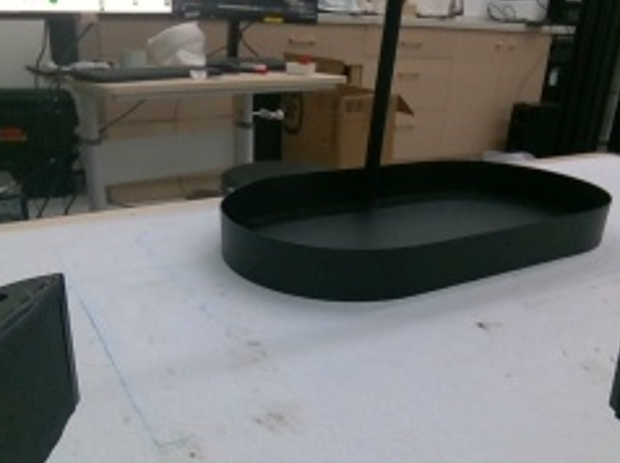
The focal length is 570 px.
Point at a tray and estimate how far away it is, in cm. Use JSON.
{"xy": [410, 227], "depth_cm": 41.9}
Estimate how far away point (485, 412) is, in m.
0.218
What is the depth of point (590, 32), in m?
1.749
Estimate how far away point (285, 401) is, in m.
0.222
